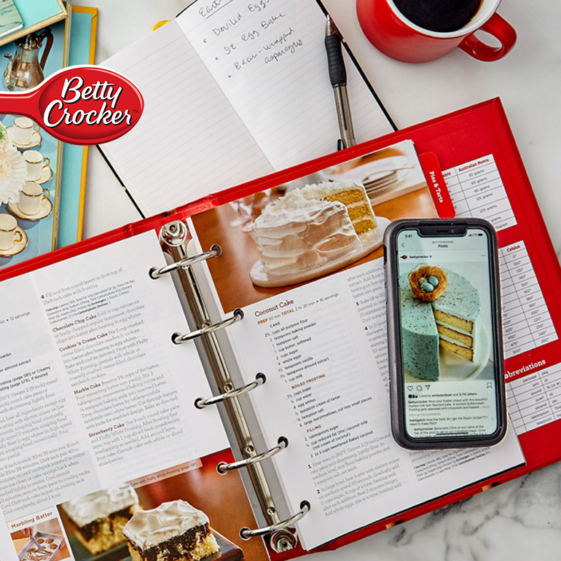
the cookbook page located at (x=332, y=342) end-to-end length ... 23 cm
the smartphone length estimate ... 15 cm
the cookbook page located at (x=332, y=342)–the notepad lined page located at (x=179, y=127) distance ... 19 cm
